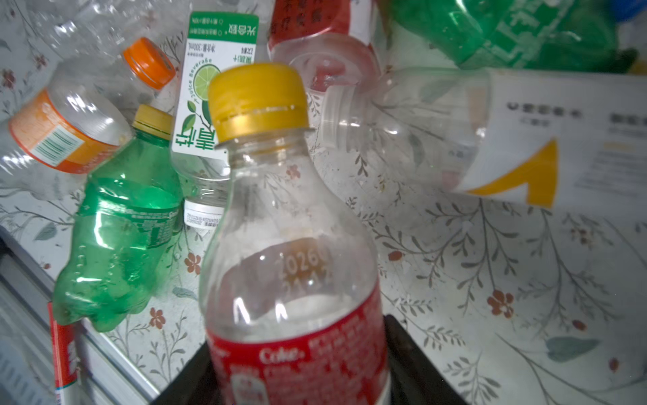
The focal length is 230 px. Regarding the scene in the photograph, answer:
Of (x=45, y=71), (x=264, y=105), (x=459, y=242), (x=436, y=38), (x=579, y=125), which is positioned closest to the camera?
(x=264, y=105)

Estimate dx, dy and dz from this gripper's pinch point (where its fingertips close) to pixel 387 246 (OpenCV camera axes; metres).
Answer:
(0.060, -0.014, 0.084)

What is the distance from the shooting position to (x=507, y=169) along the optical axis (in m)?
0.113

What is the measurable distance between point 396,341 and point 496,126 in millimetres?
103

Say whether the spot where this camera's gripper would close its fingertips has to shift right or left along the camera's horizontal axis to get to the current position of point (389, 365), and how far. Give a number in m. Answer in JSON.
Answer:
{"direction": "right", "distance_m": 0.024}

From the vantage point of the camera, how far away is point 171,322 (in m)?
0.212

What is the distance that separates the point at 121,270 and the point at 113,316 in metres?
0.037

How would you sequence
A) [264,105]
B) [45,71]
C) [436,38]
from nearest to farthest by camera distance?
[264,105], [436,38], [45,71]

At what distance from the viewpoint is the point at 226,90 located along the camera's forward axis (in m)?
0.064

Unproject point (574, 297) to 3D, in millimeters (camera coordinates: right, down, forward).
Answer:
(183, 65, 158)

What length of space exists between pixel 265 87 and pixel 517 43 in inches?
6.03

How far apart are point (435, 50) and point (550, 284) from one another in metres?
0.178

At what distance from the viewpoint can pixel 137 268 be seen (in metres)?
0.171

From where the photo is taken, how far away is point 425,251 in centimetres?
17.4

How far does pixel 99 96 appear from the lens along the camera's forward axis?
173mm

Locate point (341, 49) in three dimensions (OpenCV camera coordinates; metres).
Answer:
(0.016, -0.074, 0.120)

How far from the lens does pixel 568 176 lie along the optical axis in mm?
106

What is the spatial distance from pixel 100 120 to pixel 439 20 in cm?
24.6

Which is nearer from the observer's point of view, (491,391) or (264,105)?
(264,105)

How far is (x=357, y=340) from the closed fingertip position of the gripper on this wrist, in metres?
0.043

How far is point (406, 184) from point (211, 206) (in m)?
0.145

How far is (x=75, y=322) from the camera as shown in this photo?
0.765 feet

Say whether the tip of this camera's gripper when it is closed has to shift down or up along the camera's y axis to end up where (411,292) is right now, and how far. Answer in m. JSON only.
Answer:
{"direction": "down", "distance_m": 0.019}

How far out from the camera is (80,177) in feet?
0.748

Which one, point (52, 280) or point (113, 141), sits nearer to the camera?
point (113, 141)

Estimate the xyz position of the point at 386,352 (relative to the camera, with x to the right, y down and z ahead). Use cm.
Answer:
(2.3, 4.4, 6.9)

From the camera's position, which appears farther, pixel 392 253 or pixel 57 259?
pixel 57 259
